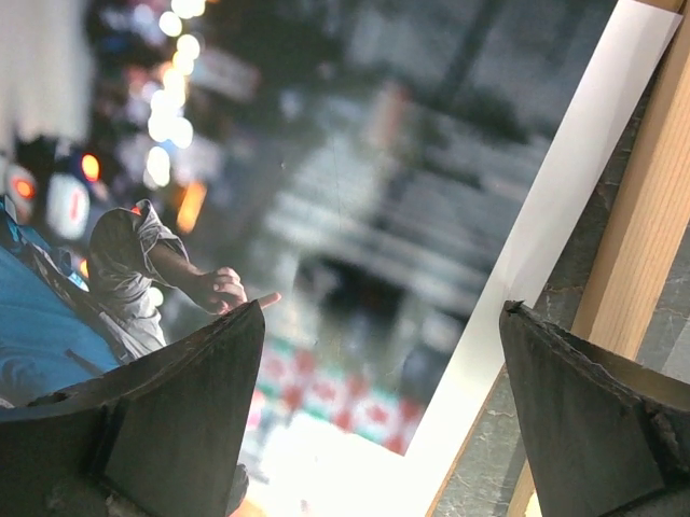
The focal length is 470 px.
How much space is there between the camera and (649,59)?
12.5 cm

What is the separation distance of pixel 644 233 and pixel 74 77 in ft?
0.661

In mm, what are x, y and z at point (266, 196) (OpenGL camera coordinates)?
(-27, 22, -169)

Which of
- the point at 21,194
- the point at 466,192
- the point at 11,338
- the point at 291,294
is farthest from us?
the point at 11,338

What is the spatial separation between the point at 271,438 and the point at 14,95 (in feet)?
0.549

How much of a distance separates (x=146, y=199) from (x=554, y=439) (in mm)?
161

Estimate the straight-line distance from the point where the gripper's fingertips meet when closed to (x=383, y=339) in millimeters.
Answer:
24

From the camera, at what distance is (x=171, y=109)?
6.74 inches

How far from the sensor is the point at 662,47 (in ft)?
0.404

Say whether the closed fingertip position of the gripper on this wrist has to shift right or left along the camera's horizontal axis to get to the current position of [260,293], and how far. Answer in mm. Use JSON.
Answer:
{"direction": "left", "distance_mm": 43}

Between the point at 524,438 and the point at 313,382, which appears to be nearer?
the point at 524,438

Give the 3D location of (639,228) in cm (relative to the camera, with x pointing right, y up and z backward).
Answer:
(8.5, 0.9, -12.7)

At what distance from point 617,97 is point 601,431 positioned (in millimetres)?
100

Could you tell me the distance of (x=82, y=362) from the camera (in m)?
0.215

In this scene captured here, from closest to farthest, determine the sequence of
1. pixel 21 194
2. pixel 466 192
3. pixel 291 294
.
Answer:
pixel 466 192 < pixel 291 294 < pixel 21 194

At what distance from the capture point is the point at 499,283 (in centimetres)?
15.2

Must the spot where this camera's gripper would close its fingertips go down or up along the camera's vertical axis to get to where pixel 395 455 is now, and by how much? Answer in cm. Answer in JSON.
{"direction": "down", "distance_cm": 5.9}

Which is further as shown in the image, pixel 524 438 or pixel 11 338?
pixel 11 338

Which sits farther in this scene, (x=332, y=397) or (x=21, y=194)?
(x=21, y=194)

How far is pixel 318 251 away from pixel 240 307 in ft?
0.128

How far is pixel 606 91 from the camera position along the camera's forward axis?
0.130m

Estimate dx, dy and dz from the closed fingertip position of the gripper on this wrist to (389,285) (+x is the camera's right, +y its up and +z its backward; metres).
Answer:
(0.004, 0.008, -0.014)

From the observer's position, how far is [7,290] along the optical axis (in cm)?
21.7

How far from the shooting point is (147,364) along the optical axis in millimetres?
97

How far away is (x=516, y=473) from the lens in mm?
168

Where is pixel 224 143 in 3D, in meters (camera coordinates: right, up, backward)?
(-0.042, 0.040, -0.168)

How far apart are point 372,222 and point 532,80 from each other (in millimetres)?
67
